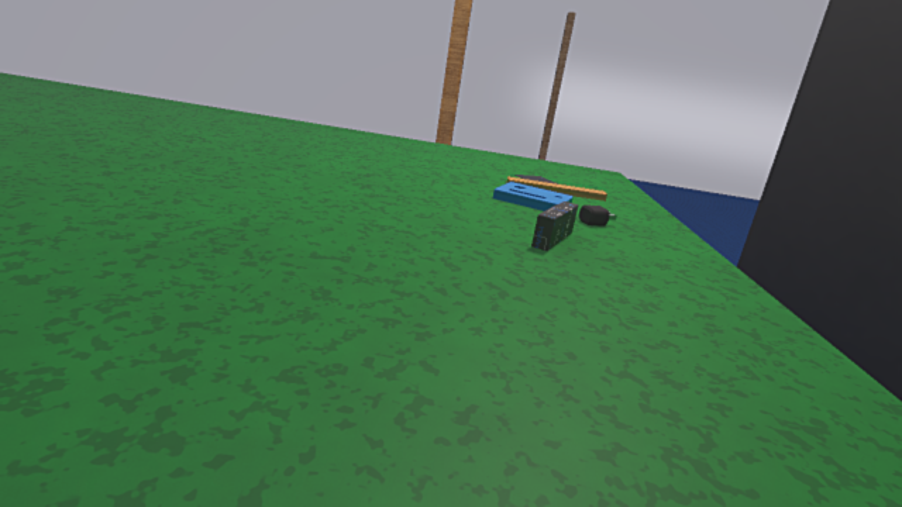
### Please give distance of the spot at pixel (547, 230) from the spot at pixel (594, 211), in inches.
5.7

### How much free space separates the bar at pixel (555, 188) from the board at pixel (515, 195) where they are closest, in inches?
1.2

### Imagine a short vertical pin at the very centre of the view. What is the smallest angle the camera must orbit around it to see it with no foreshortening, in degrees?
19

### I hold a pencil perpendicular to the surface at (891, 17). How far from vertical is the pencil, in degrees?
90

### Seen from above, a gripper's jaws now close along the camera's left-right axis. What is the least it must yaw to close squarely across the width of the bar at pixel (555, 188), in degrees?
88

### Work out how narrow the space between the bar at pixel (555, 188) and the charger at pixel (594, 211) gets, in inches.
5.2

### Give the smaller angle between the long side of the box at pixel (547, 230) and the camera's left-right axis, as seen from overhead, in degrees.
62

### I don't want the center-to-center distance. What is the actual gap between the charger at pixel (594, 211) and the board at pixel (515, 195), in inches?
0.9

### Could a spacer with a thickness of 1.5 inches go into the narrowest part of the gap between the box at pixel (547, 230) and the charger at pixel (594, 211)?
Yep.

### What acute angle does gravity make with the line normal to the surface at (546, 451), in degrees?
0

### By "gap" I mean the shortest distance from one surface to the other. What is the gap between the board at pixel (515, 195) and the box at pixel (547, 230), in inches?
2.9

